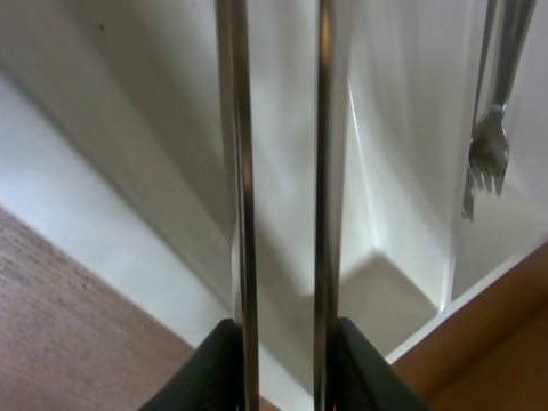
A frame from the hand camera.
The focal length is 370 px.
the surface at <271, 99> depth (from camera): 138 mm
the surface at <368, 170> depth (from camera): 185 mm
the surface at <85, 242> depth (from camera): 77 mm
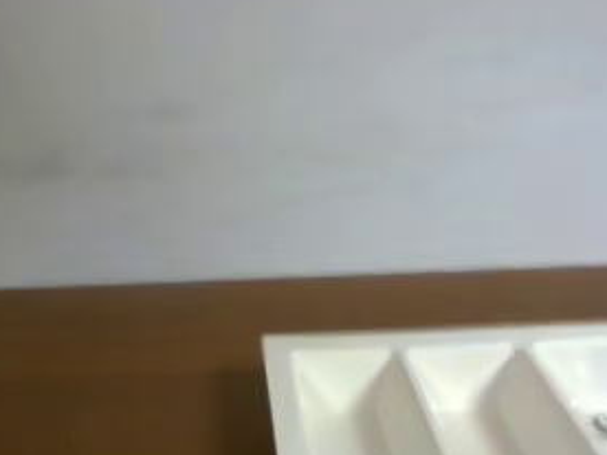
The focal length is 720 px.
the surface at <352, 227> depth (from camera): 682 mm
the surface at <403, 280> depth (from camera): 695 mm
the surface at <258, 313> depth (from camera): 634 mm
